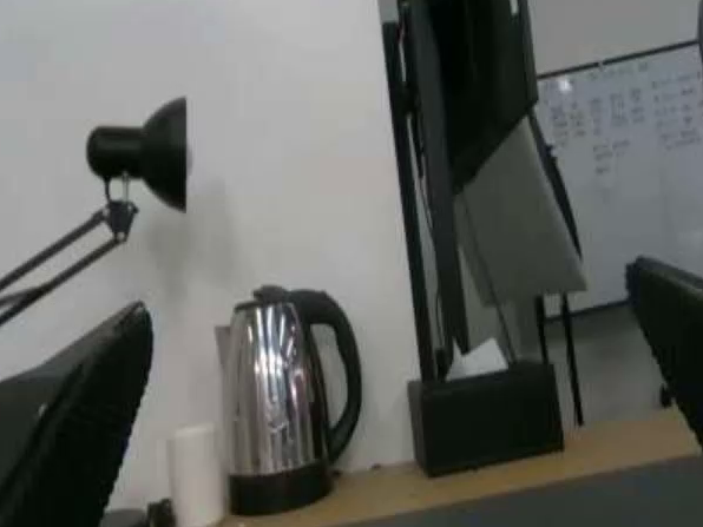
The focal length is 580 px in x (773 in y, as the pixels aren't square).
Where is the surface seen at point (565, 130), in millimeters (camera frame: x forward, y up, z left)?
(2782, 486, -1038)

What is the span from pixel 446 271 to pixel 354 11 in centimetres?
38.7

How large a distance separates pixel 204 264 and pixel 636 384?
2772 millimetres

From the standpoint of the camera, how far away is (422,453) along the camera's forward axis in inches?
31.93

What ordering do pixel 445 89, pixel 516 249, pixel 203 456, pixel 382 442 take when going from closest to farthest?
pixel 203 456, pixel 382 442, pixel 445 89, pixel 516 249

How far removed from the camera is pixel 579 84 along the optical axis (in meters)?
2.79

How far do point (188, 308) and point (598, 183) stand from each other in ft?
7.79

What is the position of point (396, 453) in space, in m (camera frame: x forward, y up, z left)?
(0.915, -0.226, -0.072)

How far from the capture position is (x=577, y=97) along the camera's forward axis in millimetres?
2786

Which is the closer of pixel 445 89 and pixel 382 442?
pixel 382 442

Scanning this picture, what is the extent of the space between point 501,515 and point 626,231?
2.45 m

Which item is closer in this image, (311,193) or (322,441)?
(322,441)

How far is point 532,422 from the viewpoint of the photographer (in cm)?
81.2

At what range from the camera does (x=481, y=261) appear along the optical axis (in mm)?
2137

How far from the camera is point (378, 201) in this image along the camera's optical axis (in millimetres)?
936

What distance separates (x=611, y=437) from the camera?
0.85 m

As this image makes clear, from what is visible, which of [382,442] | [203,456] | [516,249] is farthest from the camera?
[516,249]

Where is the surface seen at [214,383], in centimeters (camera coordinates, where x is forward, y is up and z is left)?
(91.4, -14.5, 22.0)

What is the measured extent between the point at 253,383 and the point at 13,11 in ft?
2.12

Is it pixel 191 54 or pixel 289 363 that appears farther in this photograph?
pixel 191 54

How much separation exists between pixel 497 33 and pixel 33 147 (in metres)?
0.78

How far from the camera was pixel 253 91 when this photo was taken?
0.94m

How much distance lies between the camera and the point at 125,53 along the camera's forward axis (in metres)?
0.94
